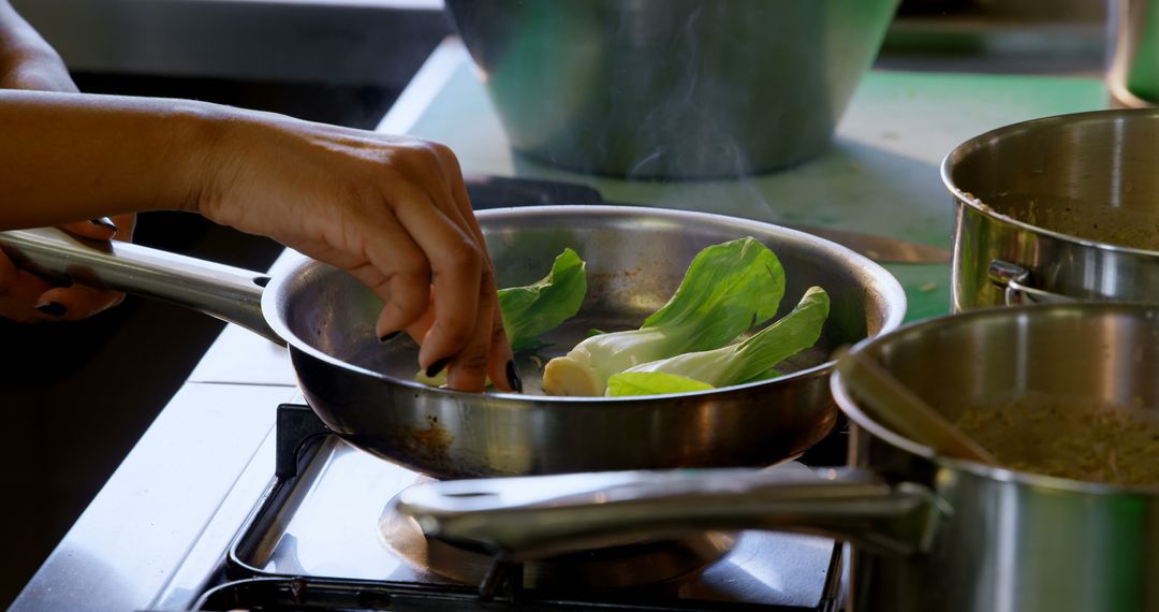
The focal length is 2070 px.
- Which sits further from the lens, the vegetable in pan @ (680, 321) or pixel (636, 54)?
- Pixel (636, 54).
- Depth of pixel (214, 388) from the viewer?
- 933 mm.
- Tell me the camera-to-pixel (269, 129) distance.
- 768 mm.
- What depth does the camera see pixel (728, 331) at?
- 864 mm.
